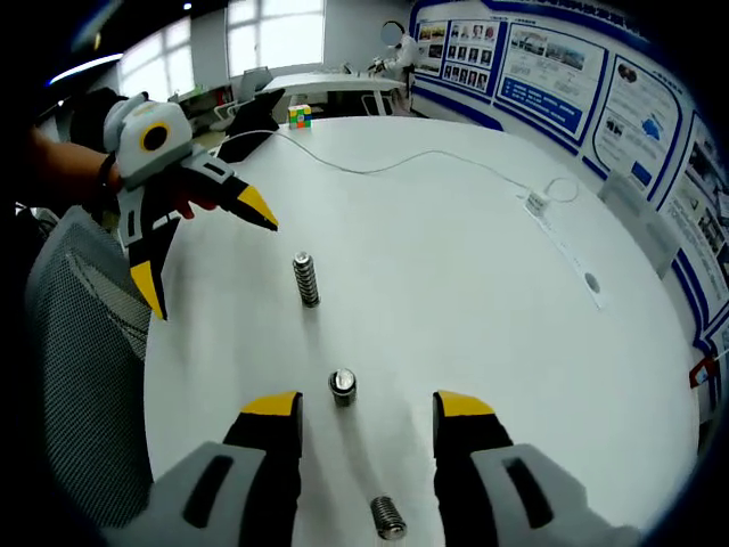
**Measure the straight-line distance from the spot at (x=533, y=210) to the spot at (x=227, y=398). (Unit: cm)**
49.2

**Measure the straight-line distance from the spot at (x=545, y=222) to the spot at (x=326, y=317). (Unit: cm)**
39.8

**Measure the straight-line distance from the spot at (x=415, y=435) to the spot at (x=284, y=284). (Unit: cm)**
17.7

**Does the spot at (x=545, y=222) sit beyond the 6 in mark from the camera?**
Yes.

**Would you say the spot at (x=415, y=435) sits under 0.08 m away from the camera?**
No.

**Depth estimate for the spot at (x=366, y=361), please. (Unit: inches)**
7.2

